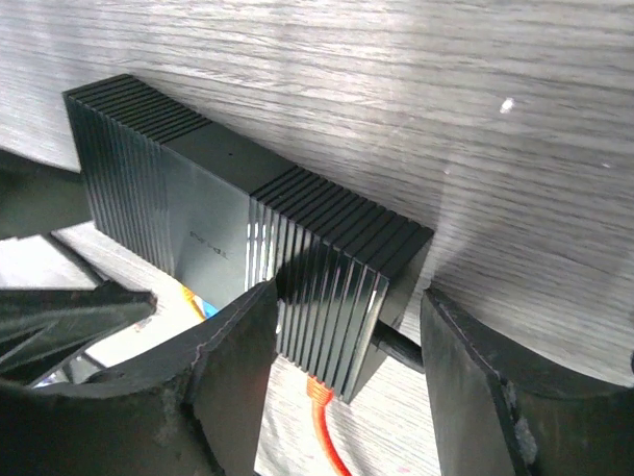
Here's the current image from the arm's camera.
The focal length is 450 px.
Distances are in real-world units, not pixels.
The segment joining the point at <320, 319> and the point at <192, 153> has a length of 6.8 centimetres.
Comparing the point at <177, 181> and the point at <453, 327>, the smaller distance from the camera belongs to the point at <453, 327>.
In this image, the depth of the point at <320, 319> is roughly 14.1 centimetres.
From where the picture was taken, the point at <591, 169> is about 10.0 centimetres away.
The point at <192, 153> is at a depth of 15.0 centimetres.
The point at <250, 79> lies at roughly 15.0 centimetres from the camera.
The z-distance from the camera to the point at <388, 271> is 12.0 centimetres.
